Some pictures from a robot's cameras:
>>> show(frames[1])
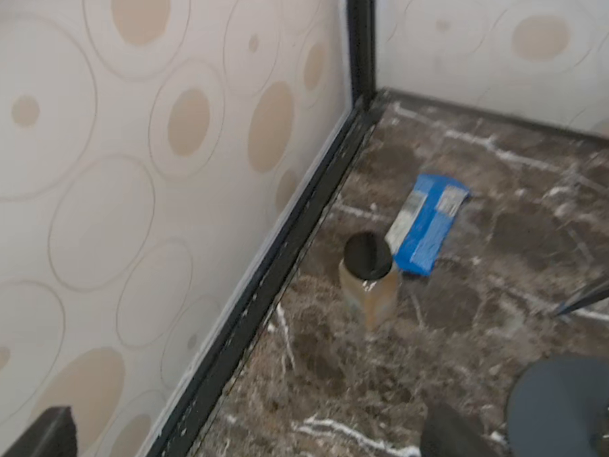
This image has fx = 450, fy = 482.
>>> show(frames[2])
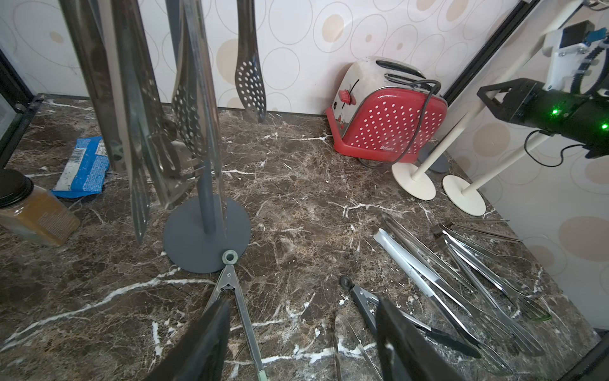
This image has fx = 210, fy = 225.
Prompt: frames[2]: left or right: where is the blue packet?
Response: Left

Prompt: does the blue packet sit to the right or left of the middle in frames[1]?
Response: Right

